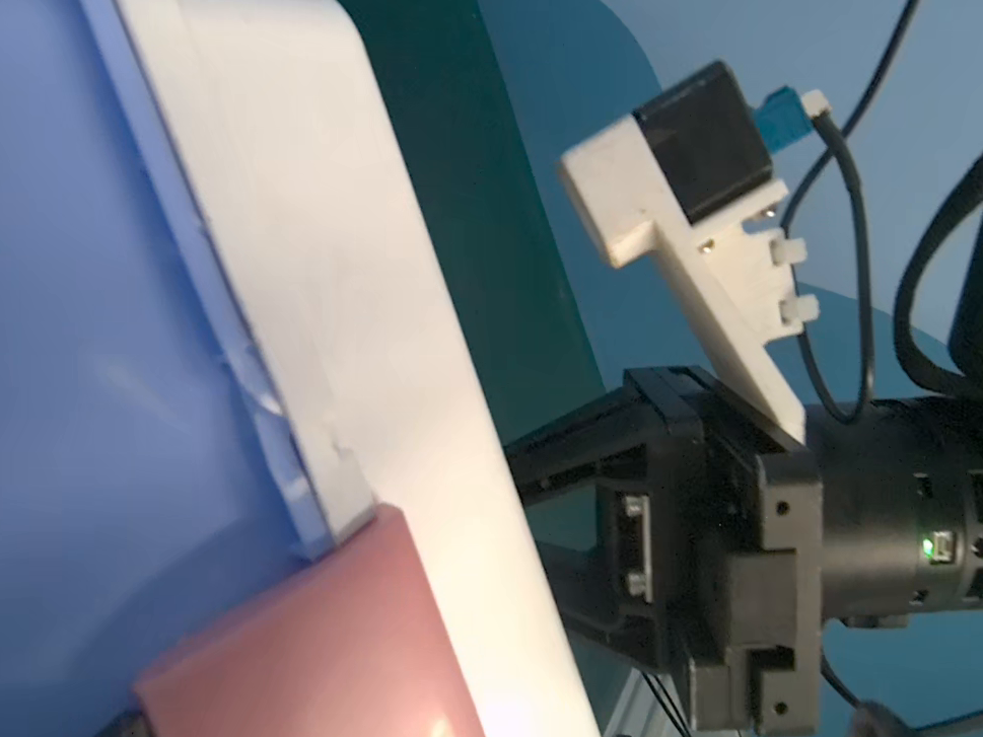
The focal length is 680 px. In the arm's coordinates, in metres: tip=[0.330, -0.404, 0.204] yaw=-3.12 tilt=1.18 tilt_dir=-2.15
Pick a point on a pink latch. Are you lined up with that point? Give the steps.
Pink latch: at (311, 705)
Where the gripper would land, going straight down: (396, 707)
Offset right in the picture ≈ -0.014 m
Offset up in the picture ≈ 0.001 m
Picture right, in the arm's axes = (cos(yaw), sin(yaw)) = (cos(-3.12), sin(-3.12)) = (-1.000, -0.022)
Picture up, in the arm's axes = (-sin(yaw), cos(yaw)) = (0.022, -1.000)
Move = offset right · picture right + offset up · picture up = -0.014 · (-1.000, -0.022) + 0.001 · (0.022, -1.000) = (0.014, -0.001) m
Goal = tip + move = (0.330, -0.404) + (0.014, -0.001) = (0.344, -0.405) m
Distance to move = √(0.014² + (-0.001)²) = 0.014 m
Lined up (within 0.02 m)? 0.014 < 0.02, so yes
